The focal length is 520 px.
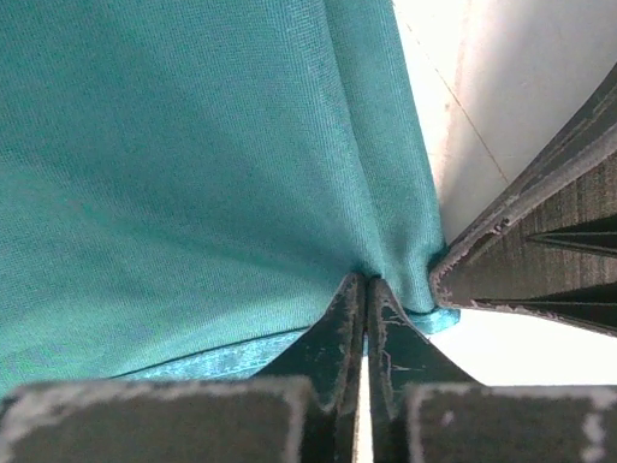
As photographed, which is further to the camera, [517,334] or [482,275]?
[517,334]

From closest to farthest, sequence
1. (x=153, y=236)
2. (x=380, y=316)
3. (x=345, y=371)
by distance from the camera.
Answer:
(x=345, y=371) < (x=380, y=316) < (x=153, y=236)

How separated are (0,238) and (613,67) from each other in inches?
6.29

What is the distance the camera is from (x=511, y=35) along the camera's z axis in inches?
4.94

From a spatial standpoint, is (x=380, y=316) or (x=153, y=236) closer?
(x=380, y=316)

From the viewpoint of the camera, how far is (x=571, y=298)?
129 mm

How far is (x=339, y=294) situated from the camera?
12.6 centimetres

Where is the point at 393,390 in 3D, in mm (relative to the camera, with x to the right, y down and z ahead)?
(12, 22, 71)

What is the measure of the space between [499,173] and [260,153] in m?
0.070

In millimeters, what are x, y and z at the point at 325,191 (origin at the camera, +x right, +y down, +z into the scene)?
(5, -10, 130)

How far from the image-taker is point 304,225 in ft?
0.444

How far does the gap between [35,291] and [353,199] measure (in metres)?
0.081

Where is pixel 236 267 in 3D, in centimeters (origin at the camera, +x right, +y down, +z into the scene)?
(-1.8, 0.9, 13.9)

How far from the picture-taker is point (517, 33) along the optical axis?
0.126 m

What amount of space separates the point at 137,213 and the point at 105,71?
0.110 ft

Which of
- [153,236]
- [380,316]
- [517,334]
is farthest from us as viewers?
[517,334]

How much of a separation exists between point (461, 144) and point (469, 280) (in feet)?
0.124

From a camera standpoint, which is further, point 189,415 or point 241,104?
point 241,104

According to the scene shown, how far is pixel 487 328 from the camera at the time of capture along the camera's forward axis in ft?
0.568

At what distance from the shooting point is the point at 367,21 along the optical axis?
0.115 m

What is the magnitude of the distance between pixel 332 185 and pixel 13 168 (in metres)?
0.070

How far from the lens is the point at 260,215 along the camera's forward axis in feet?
0.438

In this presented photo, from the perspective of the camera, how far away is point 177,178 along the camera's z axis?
127 mm
